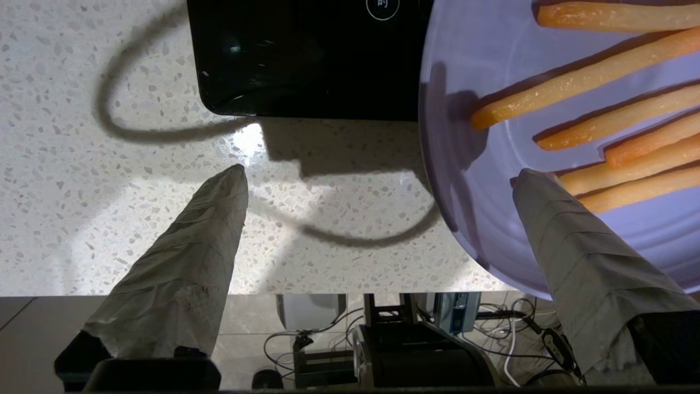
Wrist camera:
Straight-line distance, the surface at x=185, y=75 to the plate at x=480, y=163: 0.129 m.
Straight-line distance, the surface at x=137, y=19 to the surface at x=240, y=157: 0.064 m.
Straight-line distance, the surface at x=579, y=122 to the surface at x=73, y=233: 0.241 m.
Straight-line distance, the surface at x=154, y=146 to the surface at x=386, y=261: 0.124 m.
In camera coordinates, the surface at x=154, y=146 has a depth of 0.155 m.
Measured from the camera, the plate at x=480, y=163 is 0.154 m away.
